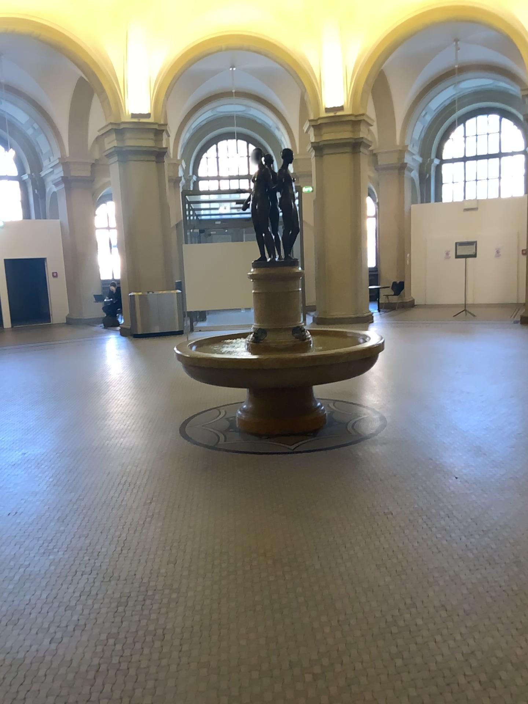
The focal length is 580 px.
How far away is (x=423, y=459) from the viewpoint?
4.36 m

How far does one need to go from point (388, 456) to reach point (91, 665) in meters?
2.77

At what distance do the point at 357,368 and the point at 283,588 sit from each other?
8.09ft

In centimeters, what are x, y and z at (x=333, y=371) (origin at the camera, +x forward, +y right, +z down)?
(478, 57, 22)

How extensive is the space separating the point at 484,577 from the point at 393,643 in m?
0.70

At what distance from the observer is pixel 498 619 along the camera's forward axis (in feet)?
8.00

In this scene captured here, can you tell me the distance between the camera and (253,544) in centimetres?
317

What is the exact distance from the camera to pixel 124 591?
2770mm

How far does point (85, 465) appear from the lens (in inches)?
178

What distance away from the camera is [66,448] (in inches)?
194

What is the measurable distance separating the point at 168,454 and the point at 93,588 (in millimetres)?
1927

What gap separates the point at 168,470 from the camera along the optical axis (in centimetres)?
435

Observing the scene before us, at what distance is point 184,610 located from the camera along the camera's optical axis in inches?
102

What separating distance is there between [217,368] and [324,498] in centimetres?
157

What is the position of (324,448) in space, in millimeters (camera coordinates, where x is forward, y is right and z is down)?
(4738, 501, 845)

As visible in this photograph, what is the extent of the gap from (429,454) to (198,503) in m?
1.85

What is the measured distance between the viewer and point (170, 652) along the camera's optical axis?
2.32 m

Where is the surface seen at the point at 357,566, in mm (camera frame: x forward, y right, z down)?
(2896, 470, 1104)
